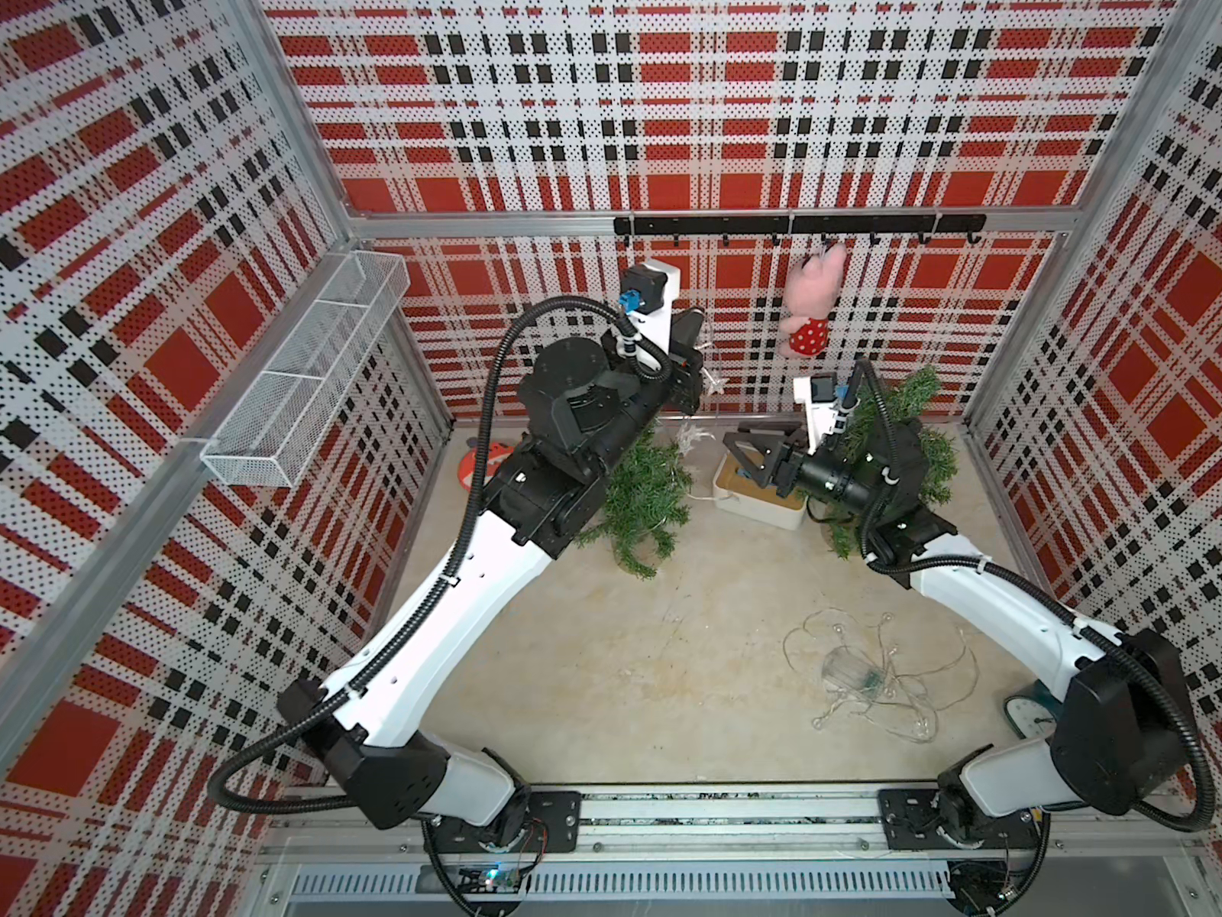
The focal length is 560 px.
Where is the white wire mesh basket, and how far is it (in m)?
(270, 437), 0.696 m
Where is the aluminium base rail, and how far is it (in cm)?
(635, 845), 74.3 cm
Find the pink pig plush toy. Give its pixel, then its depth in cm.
(813, 283), 92.9 cm
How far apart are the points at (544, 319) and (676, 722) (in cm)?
76.4
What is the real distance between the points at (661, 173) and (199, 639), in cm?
87.3
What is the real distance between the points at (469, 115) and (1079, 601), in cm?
123.5
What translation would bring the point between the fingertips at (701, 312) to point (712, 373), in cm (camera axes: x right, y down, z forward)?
1.5, 5.2, 6.1
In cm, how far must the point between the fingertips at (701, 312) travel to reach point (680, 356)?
9.7
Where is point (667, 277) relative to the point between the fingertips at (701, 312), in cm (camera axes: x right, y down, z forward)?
-3.1, 0.5, -11.6
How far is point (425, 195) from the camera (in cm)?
89.5
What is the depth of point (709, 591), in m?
0.967
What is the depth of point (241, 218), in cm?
72.2
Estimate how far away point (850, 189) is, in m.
0.895
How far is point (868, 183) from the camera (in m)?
0.886
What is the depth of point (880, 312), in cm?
109.2
